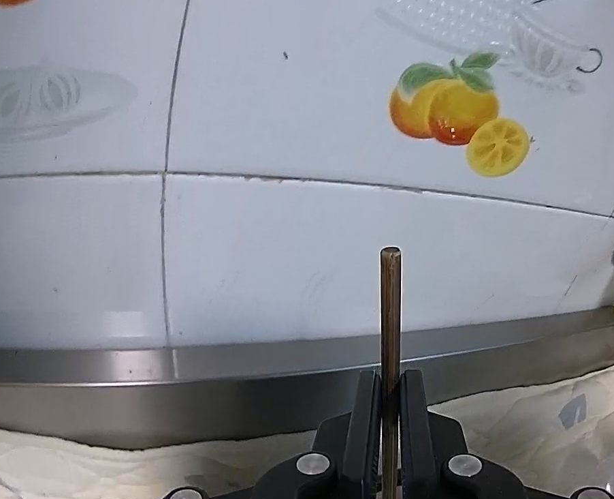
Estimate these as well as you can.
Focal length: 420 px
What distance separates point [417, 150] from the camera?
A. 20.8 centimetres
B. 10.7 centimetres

A. 20.8 centimetres

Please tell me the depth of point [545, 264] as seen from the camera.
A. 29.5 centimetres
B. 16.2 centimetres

A. 29.5 centimetres

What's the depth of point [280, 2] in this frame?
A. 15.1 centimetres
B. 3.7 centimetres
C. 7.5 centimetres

A. 15.1 centimetres

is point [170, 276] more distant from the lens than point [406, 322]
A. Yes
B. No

B. No

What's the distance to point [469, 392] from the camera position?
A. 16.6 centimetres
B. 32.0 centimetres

B. 32.0 centimetres

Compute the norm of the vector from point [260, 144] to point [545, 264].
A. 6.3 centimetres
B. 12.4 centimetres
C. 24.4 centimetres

C. 24.4 centimetres

